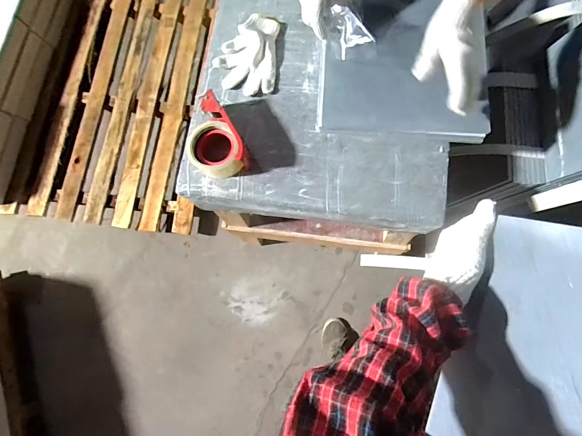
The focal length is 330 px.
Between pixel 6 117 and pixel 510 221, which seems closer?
pixel 510 221

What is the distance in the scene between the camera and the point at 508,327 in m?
0.332

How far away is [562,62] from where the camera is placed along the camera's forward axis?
0.632m

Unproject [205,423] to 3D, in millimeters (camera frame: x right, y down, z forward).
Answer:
(-262, 646, 1066)

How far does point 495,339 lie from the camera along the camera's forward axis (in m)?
0.345

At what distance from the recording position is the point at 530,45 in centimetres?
84.5

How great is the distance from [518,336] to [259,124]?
0.526m

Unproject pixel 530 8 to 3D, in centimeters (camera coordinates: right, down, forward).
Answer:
(69.2, -60.5, 87.6)

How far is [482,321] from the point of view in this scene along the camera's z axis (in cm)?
36.3

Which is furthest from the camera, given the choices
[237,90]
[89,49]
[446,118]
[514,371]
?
[89,49]

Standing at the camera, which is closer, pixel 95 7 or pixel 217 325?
pixel 217 325

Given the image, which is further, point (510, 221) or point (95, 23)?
point (95, 23)

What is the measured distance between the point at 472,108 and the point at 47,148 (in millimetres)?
1310

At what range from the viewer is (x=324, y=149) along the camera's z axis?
61.3 cm

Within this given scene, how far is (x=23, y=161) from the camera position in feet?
3.892

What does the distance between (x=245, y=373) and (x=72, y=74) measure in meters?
1.196

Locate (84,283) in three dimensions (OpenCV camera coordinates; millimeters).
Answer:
(-700, 226, 1214)

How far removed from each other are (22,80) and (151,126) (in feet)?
1.332

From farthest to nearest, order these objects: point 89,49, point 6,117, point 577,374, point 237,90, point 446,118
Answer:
point 89,49
point 6,117
point 237,90
point 446,118
point 577,374

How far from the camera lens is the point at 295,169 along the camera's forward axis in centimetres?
61.1

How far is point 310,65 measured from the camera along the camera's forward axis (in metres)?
0.655

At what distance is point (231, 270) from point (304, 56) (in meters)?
0.768

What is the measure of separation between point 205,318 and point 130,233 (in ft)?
1.268
